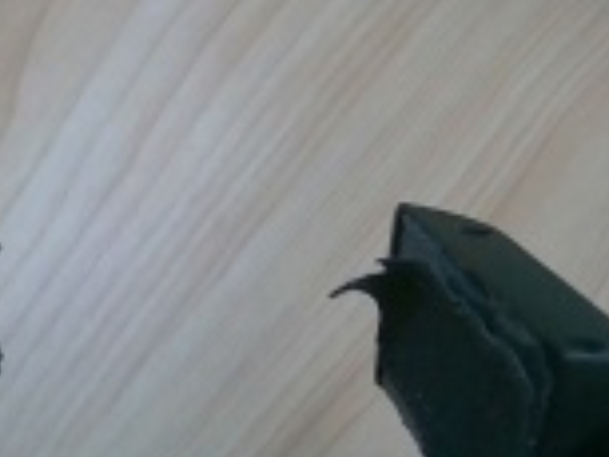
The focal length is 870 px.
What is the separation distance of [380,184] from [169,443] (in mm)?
78

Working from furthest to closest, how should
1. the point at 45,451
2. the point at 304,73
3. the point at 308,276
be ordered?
the point at 304,73 → the point at 308,276 → the point at 45,451

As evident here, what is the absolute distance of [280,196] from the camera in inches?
7.84

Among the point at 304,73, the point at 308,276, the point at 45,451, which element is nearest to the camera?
the point at 45,451

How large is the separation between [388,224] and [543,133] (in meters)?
0.047

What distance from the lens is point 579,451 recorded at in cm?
8.0

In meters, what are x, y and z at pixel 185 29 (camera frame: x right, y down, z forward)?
(-0.032, -0.052, 0.227)

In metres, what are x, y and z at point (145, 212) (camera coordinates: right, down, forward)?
(-0.036, -0.004, 0.193)

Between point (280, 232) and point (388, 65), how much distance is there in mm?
58

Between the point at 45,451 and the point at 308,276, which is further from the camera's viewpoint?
the point at 308,276

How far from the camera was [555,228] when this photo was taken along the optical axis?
20.3 cm

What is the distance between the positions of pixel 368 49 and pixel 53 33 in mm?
81

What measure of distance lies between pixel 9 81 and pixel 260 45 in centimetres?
6.4

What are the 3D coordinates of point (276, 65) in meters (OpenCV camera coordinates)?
(-0.008, -0.041, 0.223)

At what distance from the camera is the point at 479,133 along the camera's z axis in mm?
217

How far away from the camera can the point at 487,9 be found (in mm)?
241

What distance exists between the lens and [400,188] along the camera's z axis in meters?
0.205

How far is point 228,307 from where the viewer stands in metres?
0.182

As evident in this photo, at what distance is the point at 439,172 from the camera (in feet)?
0.683

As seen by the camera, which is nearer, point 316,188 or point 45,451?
point 45,451

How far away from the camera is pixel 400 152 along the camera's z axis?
211mm

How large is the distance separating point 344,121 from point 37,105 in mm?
74
